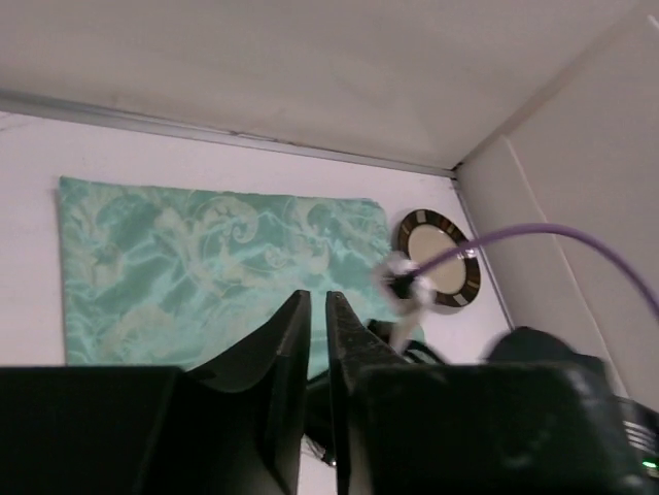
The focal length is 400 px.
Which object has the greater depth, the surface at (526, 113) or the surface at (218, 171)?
The surface at (526, 113)
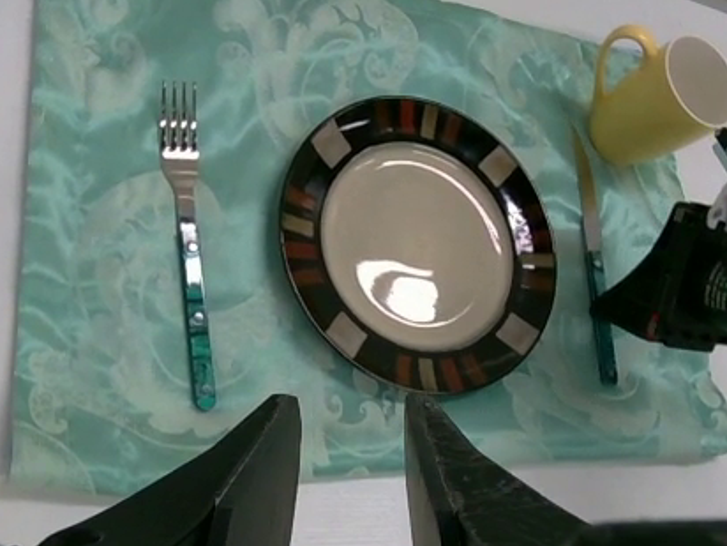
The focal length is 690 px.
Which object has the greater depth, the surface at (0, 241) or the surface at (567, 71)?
The surface at (567, 71)
